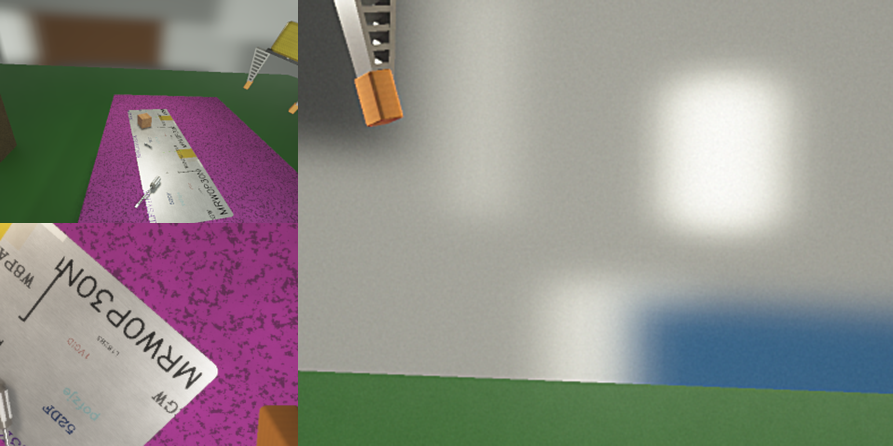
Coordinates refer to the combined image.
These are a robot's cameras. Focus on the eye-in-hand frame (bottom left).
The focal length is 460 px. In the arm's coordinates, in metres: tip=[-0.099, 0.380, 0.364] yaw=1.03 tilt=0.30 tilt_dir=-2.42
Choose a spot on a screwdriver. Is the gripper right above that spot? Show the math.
Screwdriver: pixel (4, 423)
Spot straight below the gripper: (192, 260)
Offset right in the image ≈ -0.179 m
Offset up in the image ≈ -0.164 m
Image right, in the arm's axes = (cos(yaw), sin(yaw)) = (cos(1.03), sin(1.03)) = (0.515, 0.857)
Image up, in the arm's axes = (-sin(yaw), cos(yaw)) = (-0.857, 0.515)
Move = offset right * image right + offset up * image up = -0.179 * (0.515, 0.857) + (-0.164) * (-0.857, 0.515) = (0.048, -0.238) m
Goal = tip + move = (-0.099, 0.380) + (0.048, -0.238) = (-0.051, 0.142) m
Distance to move = sqrt(0.048^2 + (-0.238)^2) = 0.243 m
Lined up (within 0.02 m)? 0.243 >= 0.02, so no
